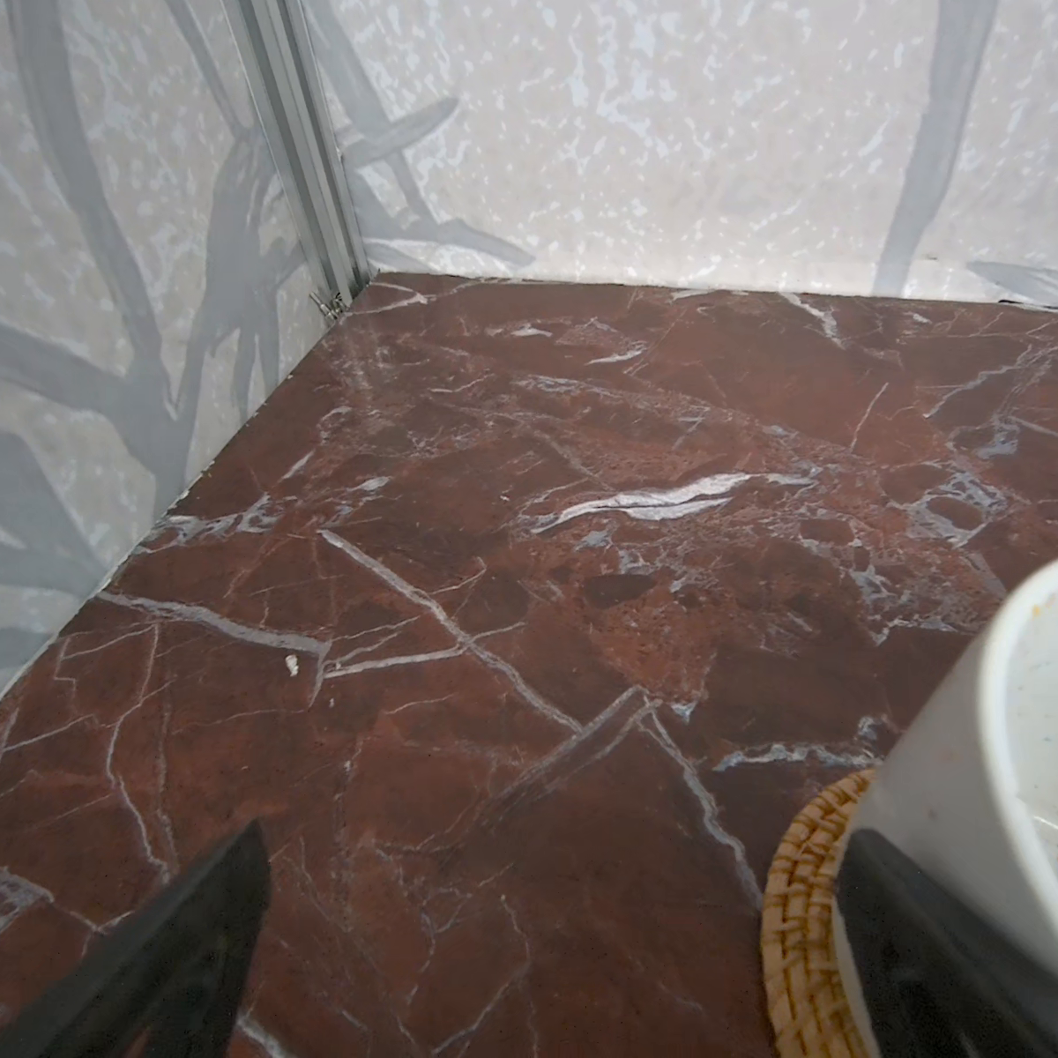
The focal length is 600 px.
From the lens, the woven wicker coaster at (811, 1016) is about 13.7 cm away.
